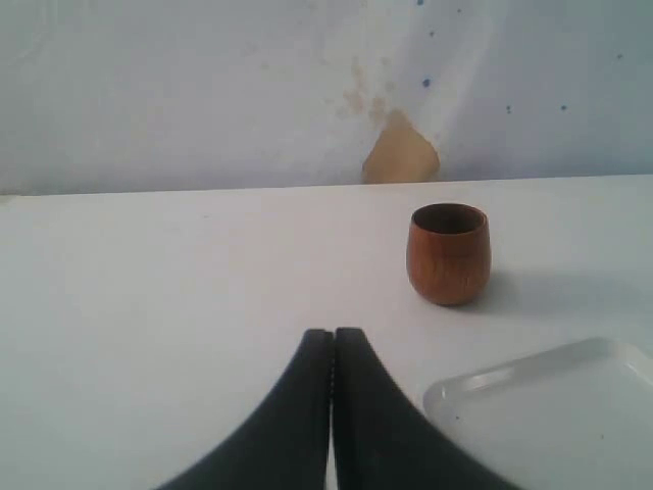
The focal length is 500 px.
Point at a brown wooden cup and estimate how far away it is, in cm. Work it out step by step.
Location: (447, 254)
Opposite edges: (448, 203), (448, 304)
Span in pixels = 304 - 203 = 101 px
Physical span: about 9.0 cm
Distance from the camera = focal length * physical span / span in pixels = 500 * 9.0 / 101 = 44.6 cm
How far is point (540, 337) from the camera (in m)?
0.408
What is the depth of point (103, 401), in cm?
38.7
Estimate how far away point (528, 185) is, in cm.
65.9
